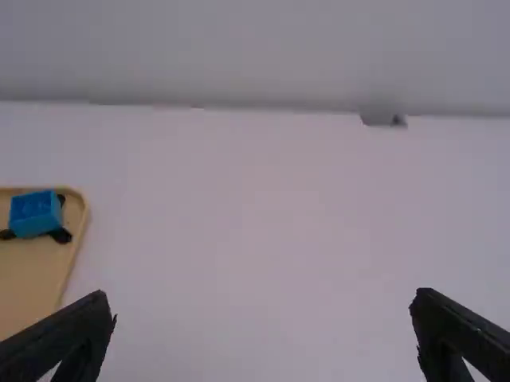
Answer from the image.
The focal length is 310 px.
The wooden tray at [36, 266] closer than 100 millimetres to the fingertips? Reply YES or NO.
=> NO
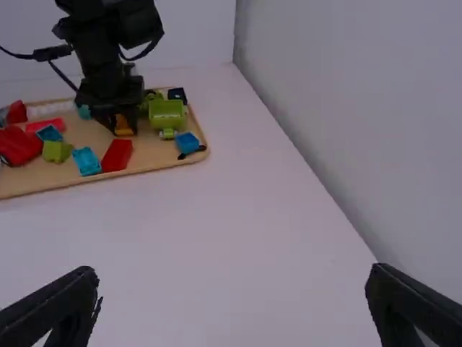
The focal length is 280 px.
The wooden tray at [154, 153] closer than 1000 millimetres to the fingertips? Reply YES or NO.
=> YES
